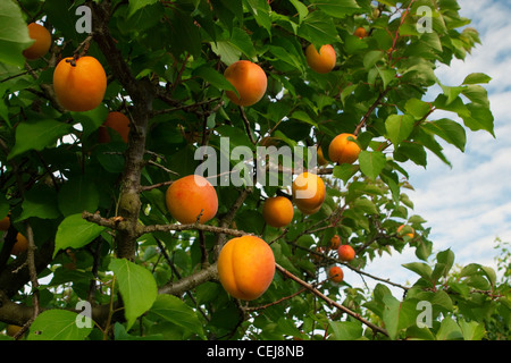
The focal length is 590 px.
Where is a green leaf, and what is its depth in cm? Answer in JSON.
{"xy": [134, 288], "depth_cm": 41.2}
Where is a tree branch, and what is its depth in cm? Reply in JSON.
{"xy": [331, 301], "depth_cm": 48.9}
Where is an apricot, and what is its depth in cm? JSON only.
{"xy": [245, 267], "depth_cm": 46.2}
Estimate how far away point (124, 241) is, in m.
0.474
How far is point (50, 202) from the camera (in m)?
0.534
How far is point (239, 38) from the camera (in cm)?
56.2
